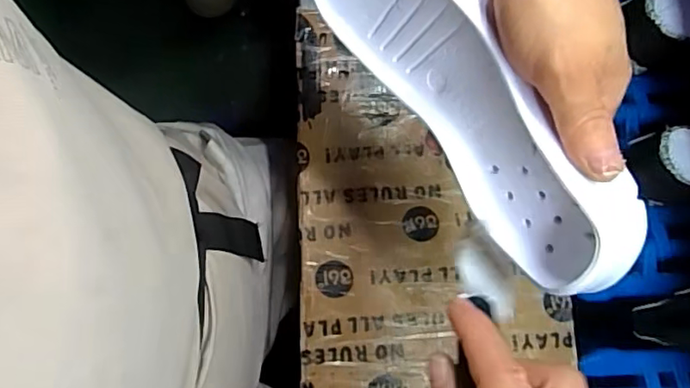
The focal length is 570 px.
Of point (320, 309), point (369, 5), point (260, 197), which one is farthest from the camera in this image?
point (260, 197)

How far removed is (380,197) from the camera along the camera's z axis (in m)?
0.537

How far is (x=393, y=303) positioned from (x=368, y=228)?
7.1cm

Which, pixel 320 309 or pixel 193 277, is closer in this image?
pixel 193 277

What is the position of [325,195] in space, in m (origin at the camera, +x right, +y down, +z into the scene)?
(-0.019, 0.000, 0.533)

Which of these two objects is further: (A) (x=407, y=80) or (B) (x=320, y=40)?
(B) (x=320, y=40)

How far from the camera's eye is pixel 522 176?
0.324 metres

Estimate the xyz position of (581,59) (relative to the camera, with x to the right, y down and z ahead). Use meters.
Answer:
(0.107, -0.061, 0.262)

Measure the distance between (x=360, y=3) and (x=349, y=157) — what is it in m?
0.222

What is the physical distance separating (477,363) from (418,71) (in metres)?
0.174

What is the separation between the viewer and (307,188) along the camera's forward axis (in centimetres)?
53.3

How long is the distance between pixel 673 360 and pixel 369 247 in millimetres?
323

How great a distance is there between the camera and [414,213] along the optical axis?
0.537m

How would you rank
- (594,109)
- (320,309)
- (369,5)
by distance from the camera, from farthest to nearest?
1. (320,309)
2. (369,5)
3. (594,109)

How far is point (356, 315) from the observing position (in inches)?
20.51

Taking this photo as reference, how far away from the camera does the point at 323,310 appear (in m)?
0.519

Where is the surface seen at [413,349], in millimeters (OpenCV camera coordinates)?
(60, 137, 523)

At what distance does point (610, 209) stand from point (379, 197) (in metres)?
0.265

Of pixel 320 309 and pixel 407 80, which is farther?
pixel 320 309

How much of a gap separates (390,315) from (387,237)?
0.225 feet

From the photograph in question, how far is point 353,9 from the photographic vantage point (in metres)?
0.339

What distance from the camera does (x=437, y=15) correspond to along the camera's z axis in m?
0.310

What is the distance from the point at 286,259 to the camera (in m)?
0.700
